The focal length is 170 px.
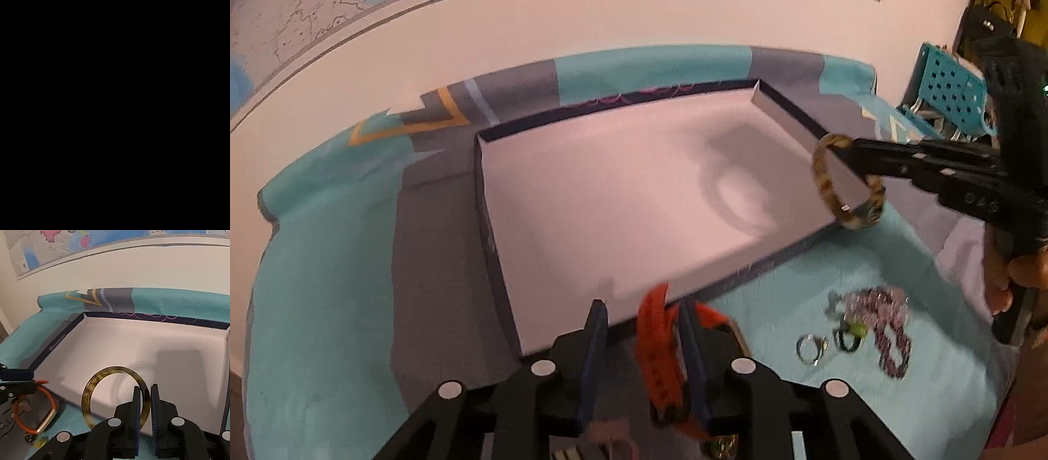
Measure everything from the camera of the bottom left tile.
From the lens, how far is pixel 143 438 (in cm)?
15.3

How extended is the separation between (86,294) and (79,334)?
5.61 inches

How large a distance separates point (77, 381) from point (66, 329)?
0.128 m

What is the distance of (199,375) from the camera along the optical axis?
0.188 meters

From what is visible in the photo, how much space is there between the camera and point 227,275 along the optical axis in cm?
22.2

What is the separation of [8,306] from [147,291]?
1091mm

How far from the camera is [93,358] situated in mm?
275

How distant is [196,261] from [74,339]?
0.283 meters

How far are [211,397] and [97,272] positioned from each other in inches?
14.66

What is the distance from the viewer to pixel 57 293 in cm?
52.3

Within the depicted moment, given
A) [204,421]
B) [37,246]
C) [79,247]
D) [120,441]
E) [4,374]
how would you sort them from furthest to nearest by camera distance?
[37,246] → [79,247] → [4,374] → [204,421] → [120,441]

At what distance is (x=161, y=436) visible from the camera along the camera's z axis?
0.212 ft

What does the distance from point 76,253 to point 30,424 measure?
0.401 meters

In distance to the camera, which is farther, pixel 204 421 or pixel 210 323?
pixel 210 323

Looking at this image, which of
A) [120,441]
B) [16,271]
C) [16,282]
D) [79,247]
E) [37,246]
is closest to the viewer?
[120,441]

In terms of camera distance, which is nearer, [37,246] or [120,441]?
[120,441]

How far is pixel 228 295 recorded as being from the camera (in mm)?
238

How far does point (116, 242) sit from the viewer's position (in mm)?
306

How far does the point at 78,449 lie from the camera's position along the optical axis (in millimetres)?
63

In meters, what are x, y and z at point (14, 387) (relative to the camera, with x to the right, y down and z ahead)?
(-0.131, 0.052, 0.177)

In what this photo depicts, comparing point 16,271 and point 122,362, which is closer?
point 122,362

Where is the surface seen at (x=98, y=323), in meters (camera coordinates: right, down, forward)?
(-0.037, -0.047, 0.349)

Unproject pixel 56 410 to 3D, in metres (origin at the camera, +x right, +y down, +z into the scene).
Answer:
(-0.083, 0.088, 0.203)
